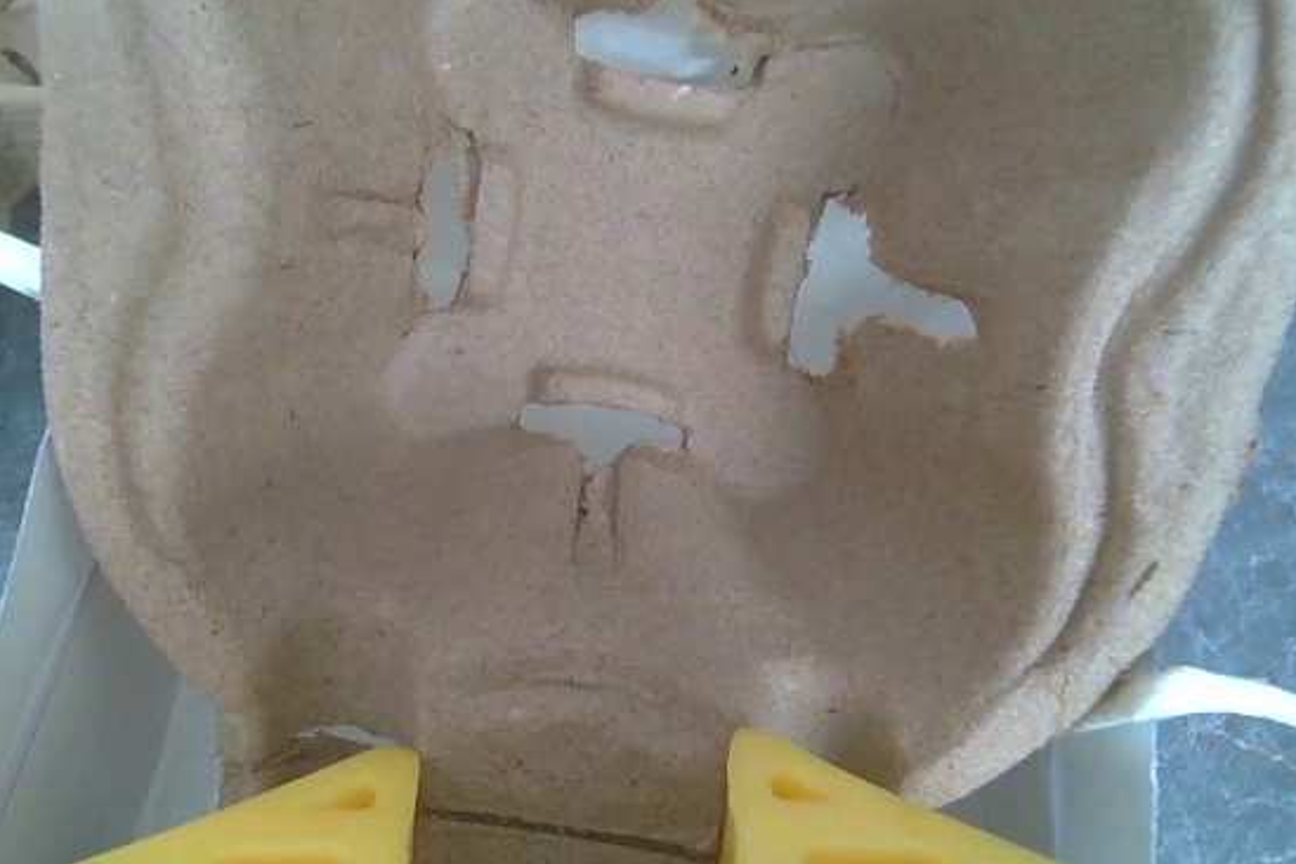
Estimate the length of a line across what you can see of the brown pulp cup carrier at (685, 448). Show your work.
Physical size ≈ 10.7 cm
Opposite edges: (57, 448), (1249, 448)
Apparent size = 1249 - 57 = 1192 px
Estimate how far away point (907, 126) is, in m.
0.096
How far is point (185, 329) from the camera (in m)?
0.086
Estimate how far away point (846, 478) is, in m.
0.106
